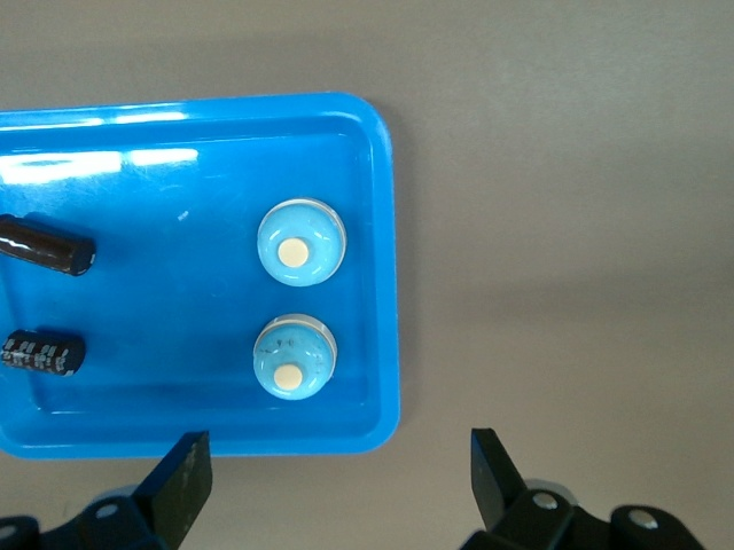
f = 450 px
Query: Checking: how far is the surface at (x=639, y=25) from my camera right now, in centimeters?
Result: 29.1
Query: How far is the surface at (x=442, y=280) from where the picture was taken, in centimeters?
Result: 33.9
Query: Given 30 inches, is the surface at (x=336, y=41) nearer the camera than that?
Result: Yep
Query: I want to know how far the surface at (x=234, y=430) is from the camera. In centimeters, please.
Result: 35.4
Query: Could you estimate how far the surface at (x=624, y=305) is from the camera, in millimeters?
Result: 341
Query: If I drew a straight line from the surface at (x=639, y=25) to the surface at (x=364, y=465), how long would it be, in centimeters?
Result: 39.0
